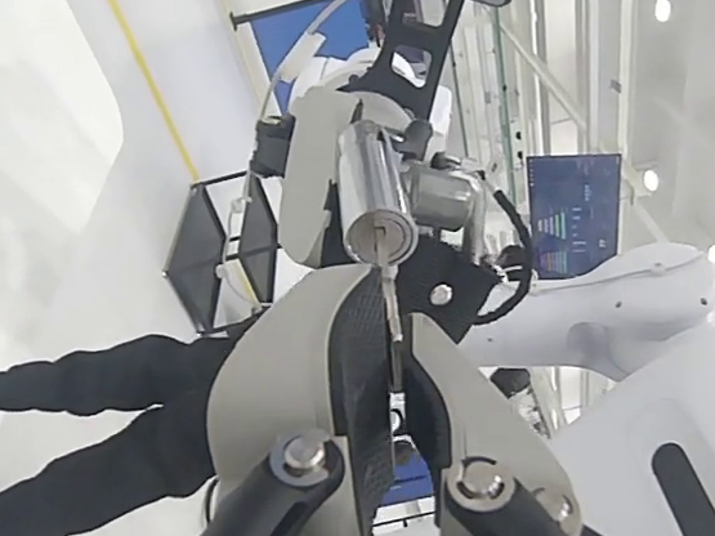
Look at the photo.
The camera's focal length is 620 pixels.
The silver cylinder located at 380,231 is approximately 18 mm in width.
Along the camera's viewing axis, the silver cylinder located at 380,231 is 157 mm out.
